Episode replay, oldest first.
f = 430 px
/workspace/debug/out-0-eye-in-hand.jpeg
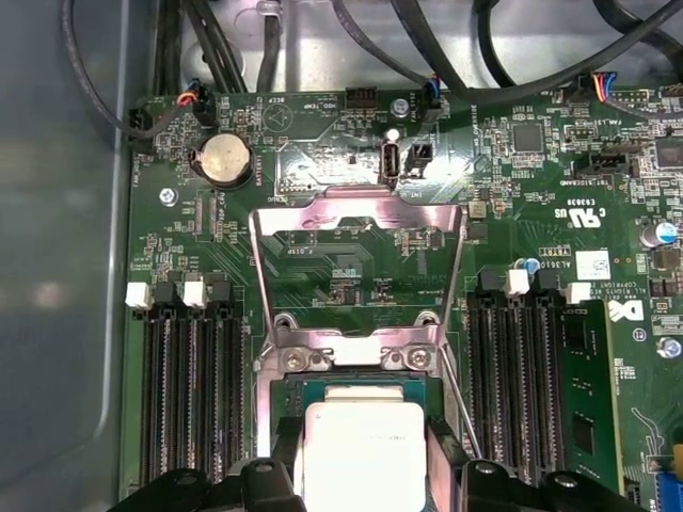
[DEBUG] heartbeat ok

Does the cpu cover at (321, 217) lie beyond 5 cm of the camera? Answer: yes
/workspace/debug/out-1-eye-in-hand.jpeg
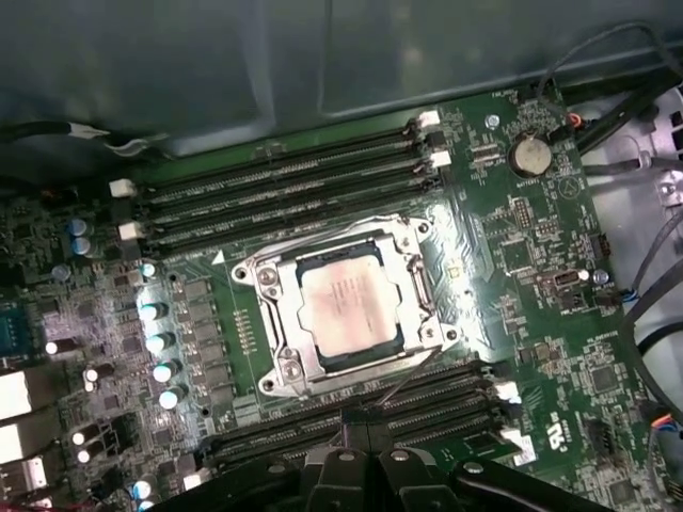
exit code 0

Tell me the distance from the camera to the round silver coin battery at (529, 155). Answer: about 21.9 cm
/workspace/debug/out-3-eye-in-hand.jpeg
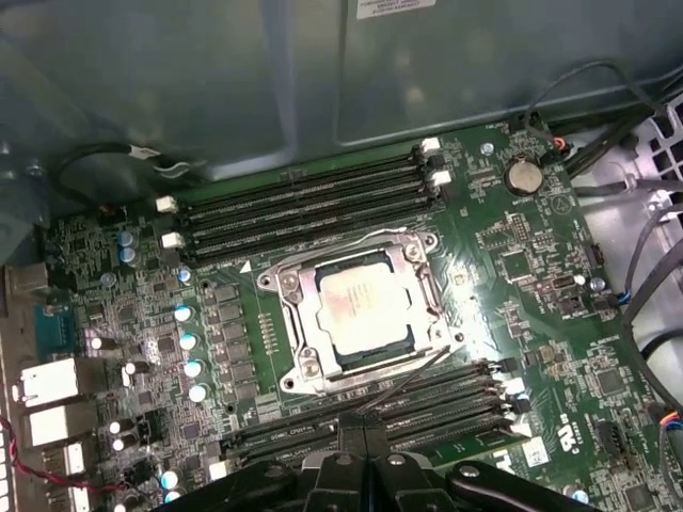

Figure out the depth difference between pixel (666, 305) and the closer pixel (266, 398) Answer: about 3.7 cm
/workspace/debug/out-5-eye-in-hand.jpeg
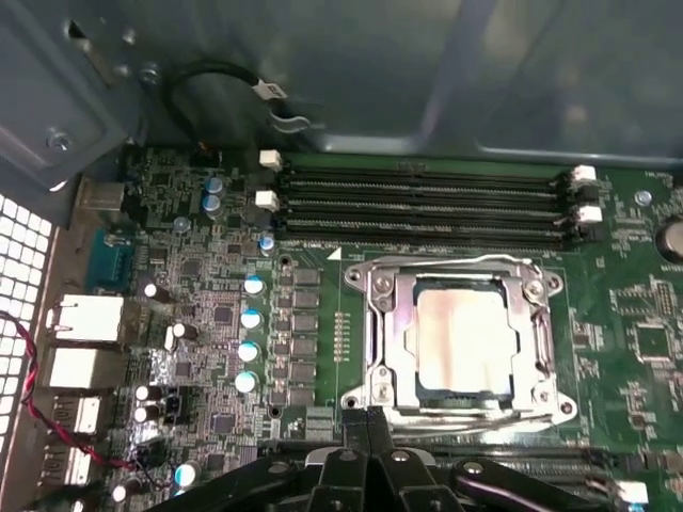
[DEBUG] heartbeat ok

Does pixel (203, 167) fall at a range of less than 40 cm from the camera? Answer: yes
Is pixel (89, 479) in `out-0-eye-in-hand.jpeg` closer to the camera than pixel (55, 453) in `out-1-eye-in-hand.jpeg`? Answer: yes
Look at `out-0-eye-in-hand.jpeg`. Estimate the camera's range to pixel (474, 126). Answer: about 17.4 cm
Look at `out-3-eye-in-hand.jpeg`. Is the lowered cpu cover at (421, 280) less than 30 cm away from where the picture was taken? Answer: yes
